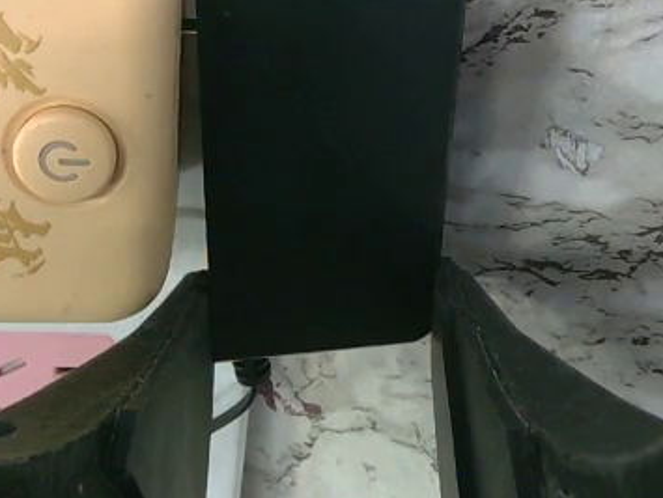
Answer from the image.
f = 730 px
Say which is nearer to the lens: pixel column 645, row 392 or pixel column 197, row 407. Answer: Pixel column 197, row 407
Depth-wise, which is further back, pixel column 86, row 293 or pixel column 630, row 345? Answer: Pixel column 630, row 345
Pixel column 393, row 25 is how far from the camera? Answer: 0.115 m
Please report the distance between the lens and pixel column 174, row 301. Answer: 0.126 m
